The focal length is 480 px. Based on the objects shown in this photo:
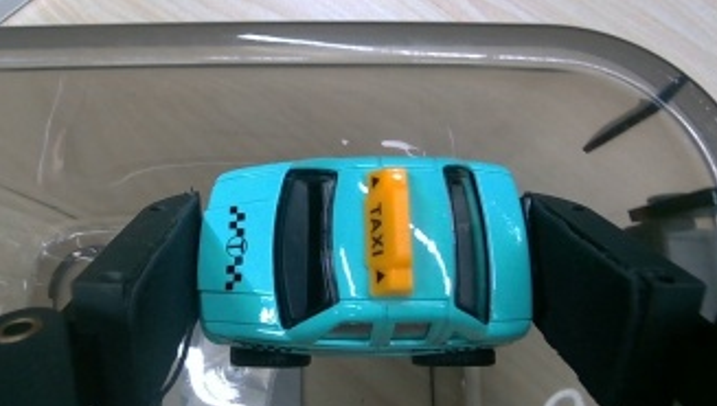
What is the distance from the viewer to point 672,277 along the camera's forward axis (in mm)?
68

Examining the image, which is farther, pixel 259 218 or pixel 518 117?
pixel 518 117

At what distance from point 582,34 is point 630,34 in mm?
180

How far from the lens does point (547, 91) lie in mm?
105

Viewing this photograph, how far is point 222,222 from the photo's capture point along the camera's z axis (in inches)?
3.40

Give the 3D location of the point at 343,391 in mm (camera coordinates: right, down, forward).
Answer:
(-7, 80, 203)

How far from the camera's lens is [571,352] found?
0.082 meters

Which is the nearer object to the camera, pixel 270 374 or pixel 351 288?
pixel 351 288

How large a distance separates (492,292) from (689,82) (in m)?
0.060

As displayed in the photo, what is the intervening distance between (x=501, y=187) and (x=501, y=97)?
30mm

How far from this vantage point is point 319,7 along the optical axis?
0.241 meters

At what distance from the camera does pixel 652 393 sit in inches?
2.83

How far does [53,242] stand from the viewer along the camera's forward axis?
0.684 feet

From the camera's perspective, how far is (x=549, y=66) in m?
0.099

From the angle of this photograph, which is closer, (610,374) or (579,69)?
(610,374)

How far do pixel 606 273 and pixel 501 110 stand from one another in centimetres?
5.3

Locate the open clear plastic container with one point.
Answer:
(623, 69)

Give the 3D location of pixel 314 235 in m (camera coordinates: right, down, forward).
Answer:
(-0.008, 0.006, 0.084)

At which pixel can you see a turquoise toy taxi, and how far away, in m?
(362, 253), 0.080 m
